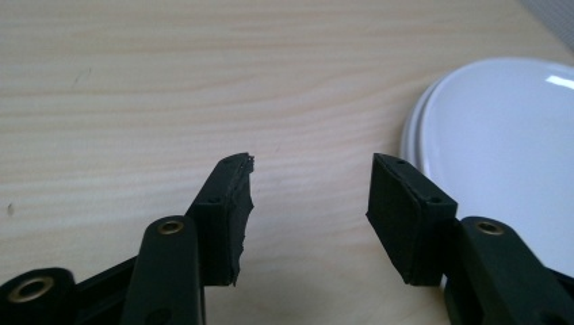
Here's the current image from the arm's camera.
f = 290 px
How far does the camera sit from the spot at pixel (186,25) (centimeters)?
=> 20.7 centimeters
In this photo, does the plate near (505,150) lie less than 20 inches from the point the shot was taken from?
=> yes
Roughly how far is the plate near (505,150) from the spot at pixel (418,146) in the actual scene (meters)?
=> 0.079 meters
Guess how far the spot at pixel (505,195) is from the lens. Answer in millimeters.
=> 167 millimeters
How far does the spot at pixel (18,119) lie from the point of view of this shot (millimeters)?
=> 149 millimeters
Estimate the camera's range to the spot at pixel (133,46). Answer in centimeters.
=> 18.9 centimeters
